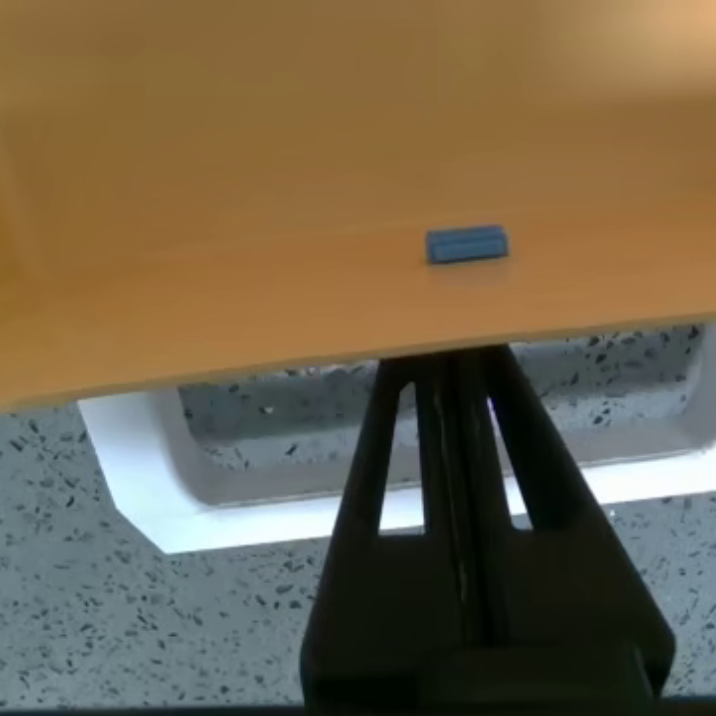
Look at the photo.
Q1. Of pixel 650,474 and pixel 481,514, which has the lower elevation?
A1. pixel 650,474

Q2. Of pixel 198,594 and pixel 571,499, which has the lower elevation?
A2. pixel 198,594

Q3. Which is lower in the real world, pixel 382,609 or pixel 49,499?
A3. pixel 49,499

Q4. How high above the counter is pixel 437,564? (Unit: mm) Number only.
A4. 89

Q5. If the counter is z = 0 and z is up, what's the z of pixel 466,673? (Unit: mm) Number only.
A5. 107

